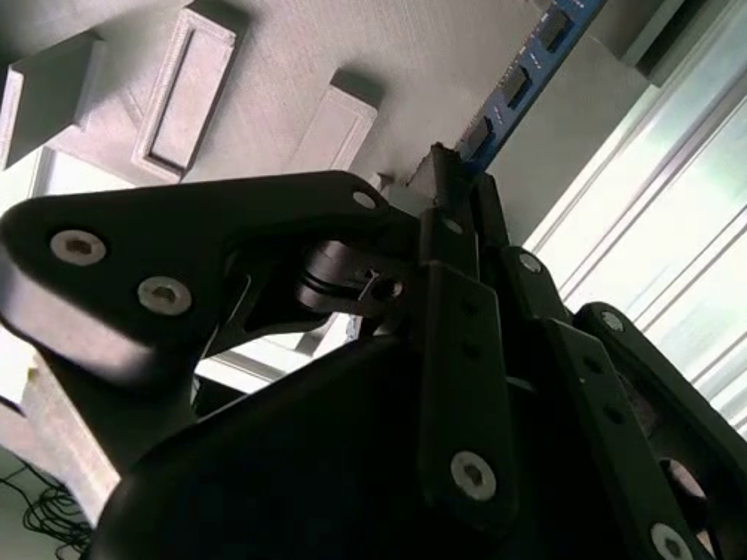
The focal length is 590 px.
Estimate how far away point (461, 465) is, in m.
0.065
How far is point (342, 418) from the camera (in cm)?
7.2
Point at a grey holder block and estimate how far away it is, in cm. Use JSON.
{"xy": [210, 27], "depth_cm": 17.1}
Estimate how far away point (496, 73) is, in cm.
18.8
